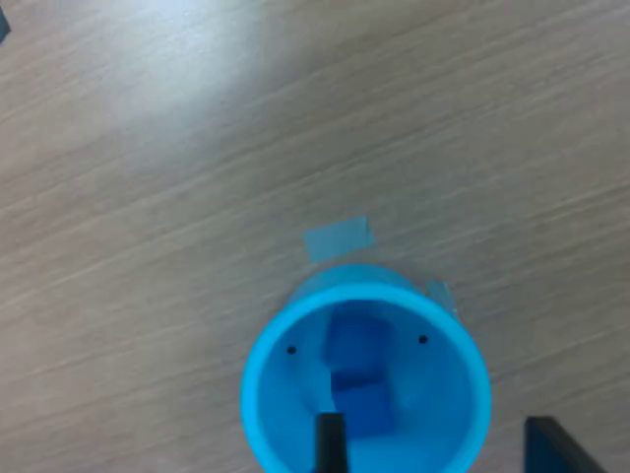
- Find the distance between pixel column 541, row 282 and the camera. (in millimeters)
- 305 millimeters.
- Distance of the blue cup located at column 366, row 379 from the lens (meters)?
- 0.301 meters.
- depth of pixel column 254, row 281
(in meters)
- 0.308 meters.
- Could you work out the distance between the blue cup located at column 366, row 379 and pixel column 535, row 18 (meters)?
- 0.190 meters.
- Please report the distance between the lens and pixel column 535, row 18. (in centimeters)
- 28.1 centimeters.
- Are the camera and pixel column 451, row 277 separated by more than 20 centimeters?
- Yes.
